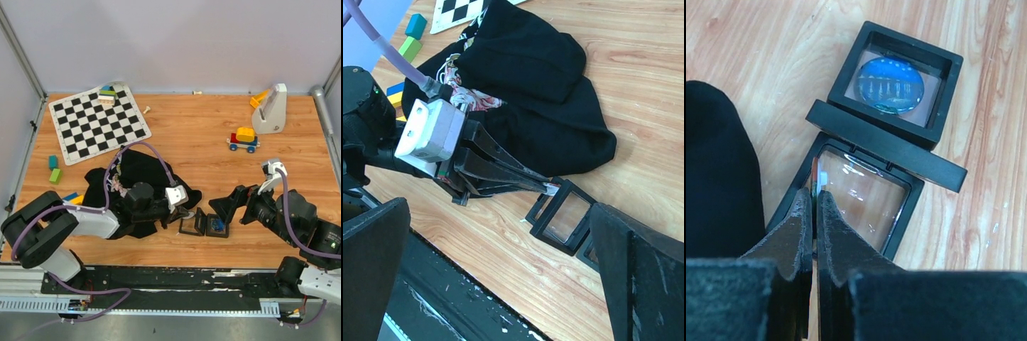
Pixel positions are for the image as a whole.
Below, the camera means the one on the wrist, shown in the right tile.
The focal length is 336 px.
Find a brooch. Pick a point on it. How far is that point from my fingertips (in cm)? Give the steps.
Where the fingertips would meet: at (816, 198), depth ≈ 14.9 cm
Brooch: at (890, 84), depth ≈ 21.0 cm
Ahead = object depth - fingertip depth = 21.0 - 14.9 = 6.1 cm
Right of the fingertips ≈ 4.6 cm
Down from the fingertips ≈ -6.4 cm
Total distance = √(ahead² + right² + down²) = √(6.1² + 4.6² + (-6.4)²) = 10.0 cm
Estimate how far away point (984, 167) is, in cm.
21.1
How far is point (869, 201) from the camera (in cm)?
20.0
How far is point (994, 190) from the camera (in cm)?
20.7
